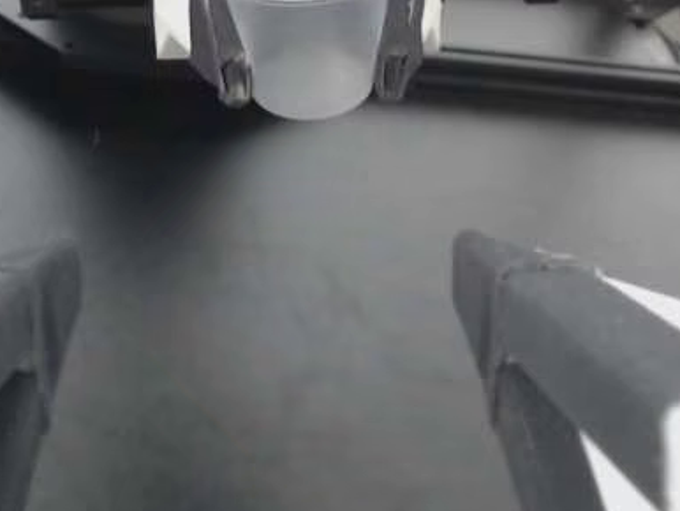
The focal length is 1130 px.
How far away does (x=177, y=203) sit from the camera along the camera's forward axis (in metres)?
0.498

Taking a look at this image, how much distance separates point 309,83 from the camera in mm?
218

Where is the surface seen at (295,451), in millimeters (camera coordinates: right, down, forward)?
(-16, 68, 391)

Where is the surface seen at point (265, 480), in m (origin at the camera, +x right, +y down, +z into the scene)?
(-0.025, 0.075, 0.380)

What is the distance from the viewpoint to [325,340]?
43.8cm

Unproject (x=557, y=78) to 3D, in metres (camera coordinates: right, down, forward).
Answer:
(0.120, -0.098, 0.622)

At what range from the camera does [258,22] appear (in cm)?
20.6

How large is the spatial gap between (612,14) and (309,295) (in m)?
0.365

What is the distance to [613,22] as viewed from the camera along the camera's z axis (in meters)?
0.715

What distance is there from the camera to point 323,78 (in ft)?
0.715

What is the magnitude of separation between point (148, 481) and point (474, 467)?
11.3cm

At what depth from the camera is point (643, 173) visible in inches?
22.51

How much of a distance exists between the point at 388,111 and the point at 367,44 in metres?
0.374

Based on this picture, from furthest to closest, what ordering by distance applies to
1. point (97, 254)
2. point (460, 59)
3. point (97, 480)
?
point (460, 59) > point (97, 254) > point (97, 480)

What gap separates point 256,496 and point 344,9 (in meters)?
0.213

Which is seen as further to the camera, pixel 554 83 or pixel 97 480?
pixel 554 83

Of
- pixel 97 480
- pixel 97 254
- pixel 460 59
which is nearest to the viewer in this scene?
pixel 97 480

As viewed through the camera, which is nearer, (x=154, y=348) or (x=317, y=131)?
(x=154, y=348)

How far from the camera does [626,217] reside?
0.536 m

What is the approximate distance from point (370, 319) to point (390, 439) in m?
0.064

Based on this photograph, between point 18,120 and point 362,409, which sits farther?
point 18,120

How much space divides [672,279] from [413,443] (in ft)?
0.542

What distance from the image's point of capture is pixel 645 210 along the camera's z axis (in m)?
0.543
